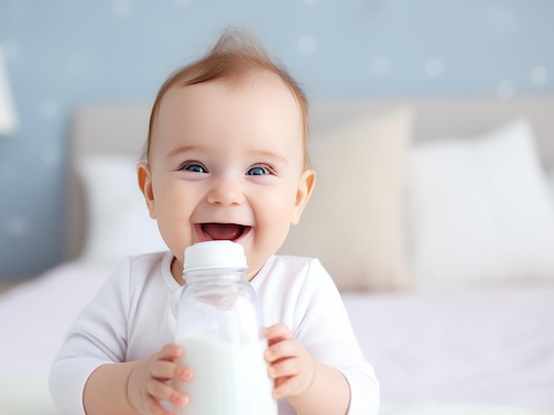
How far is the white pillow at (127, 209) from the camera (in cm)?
271.1
